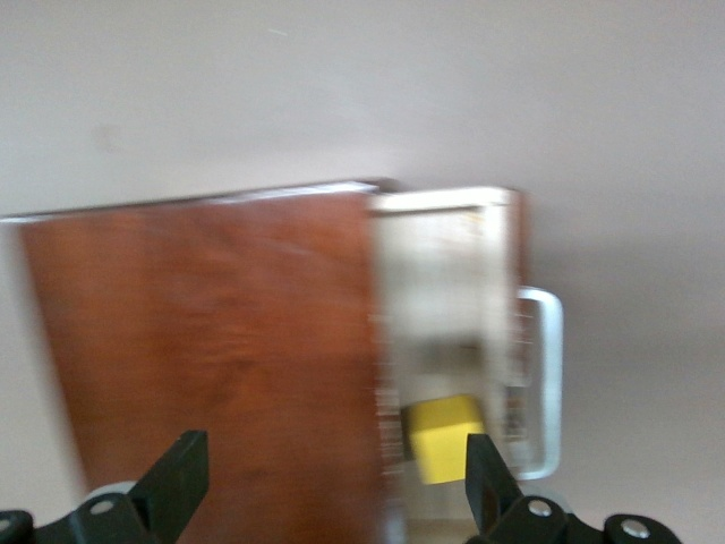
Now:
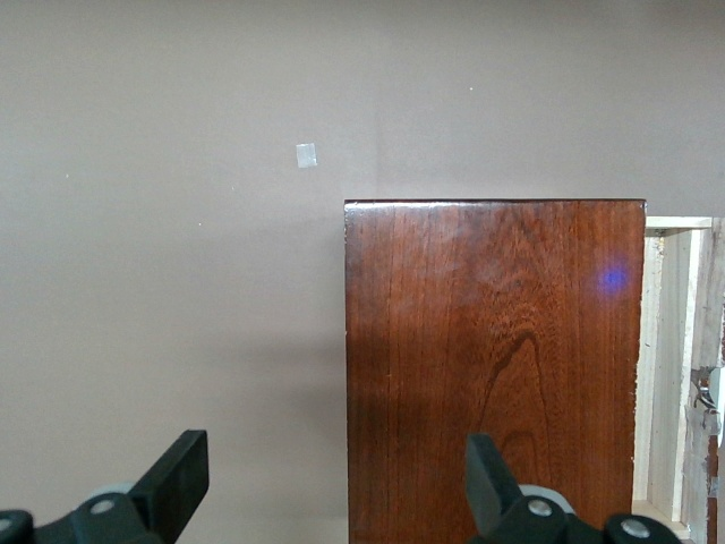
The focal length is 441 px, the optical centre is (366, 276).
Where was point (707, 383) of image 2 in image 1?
[515, 403]
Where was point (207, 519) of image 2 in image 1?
hidden
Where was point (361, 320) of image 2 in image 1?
[57, 351]
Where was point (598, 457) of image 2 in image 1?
[353, 500]
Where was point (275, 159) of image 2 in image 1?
[79, 147]
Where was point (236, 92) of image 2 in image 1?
[22, 73]
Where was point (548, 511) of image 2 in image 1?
on the gripper
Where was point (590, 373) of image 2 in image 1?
[327, 405]
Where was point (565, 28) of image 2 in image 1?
out of view
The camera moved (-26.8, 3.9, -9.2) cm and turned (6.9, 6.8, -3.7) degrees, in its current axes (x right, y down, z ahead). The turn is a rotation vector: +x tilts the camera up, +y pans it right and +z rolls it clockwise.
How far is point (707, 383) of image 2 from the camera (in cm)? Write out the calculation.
Same point in image 1: (515, 403)
Lens distortion: small
Corrected for the turn = (515, 403) rotated by (-6.9, -6.8, 3.7) degrees = (454, 466)
Parallax in x = 454 - 707 = -253 px
Pixels from centre = 454 - 366 = 88 px
Depth = (focal length * move right - pixels from centre * move ahead) / parallax = (441 * (-26.8) - 88 * (-9.2)) / (-253) = (-11818.8 - (-809.6)) / (-253) = -11009.2 / (-253) = 43.5 cm
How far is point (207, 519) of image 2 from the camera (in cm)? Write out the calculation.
Same point in image 1: hidden, so can't triangulate
Depth: about 61.9 cm
